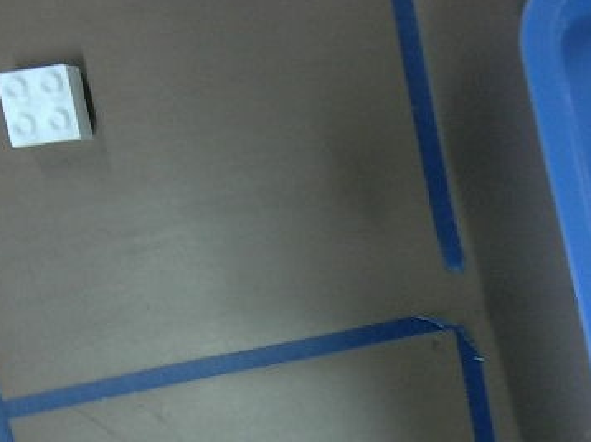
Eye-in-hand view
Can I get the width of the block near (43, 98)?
3.6 cm
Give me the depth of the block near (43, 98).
33.4 cm
